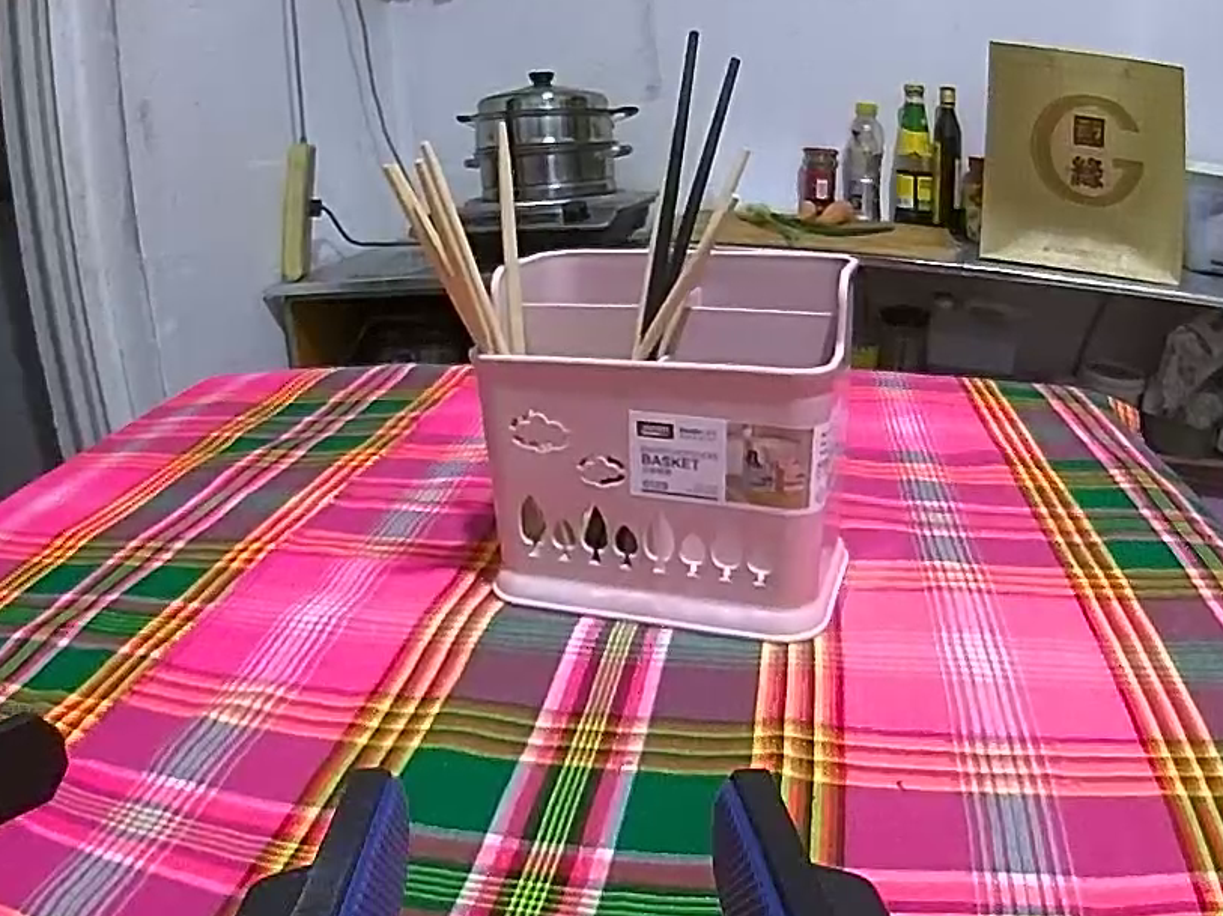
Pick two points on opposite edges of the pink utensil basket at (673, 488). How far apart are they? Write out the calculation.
Real size ≈ 13.9 cm
Edge pixels: (487, 436), (837, 446)
Size in pixels = √((837 − 487)² + (446 − 436)²) = 350 px
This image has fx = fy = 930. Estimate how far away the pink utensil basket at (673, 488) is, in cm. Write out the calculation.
Distance from the camera = focal length × real size / size in pixels = 930 × 13.9 / 350 = 36.9 cm
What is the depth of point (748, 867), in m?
0.10
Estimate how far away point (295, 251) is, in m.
1.45
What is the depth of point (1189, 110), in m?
1.20
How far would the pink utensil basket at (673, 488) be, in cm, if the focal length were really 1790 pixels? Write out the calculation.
Distance from the camera = focal length × real size / size in pixels = 1790 × 13.9 / 350 = 71.1 cm
